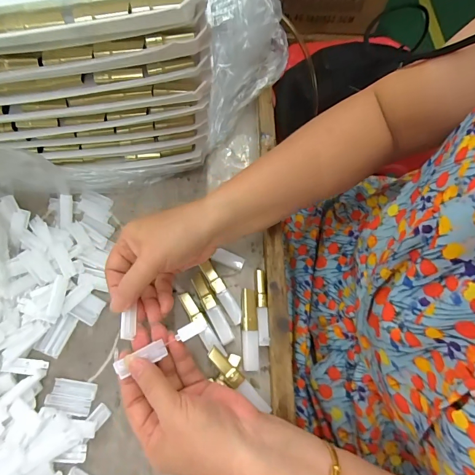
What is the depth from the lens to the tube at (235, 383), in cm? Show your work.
Edges: (211, 348), (266, 413)
True span parallel to the image plane ~ 7.8 cm
Span in pixels = sqrt((266 - 211)**2 + (413 - 348)**2) = 85 px
Focal length ~ 350 px
Depth = focal length * true span / span in pixels = 350 * 7.8 / 85 = 32.1 cm
